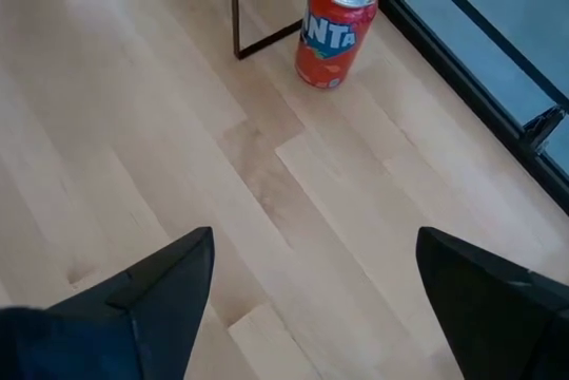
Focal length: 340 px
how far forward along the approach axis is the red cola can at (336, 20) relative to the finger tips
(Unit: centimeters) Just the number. 24.6
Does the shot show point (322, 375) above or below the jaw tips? below
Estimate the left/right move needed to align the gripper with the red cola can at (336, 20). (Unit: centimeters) 3.5 to the right
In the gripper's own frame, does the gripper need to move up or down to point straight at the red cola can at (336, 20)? up
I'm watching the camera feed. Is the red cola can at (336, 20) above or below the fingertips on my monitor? above
